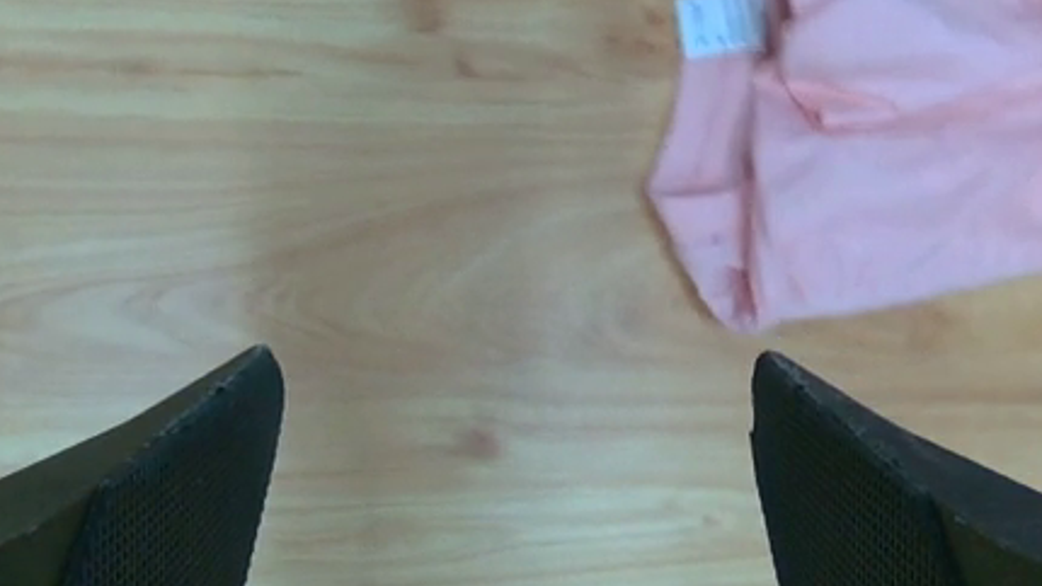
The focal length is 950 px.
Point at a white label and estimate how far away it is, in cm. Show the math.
Location: (723, 23)
Opposite edges: (677, 26), (763, 17)
Apparent size = √((763 − 677)² + (26 − 17)²) = 86 px
True size ≈ 3.5 cm
Distance = focal length × true size / apparent size = 950 × 3.5 / 86 = 38.7 cm
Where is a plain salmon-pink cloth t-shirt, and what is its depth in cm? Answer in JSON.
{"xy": [1014, 73], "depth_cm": 40.2}
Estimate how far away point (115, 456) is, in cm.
9.9
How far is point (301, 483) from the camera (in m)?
0.339
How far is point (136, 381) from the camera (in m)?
0.325
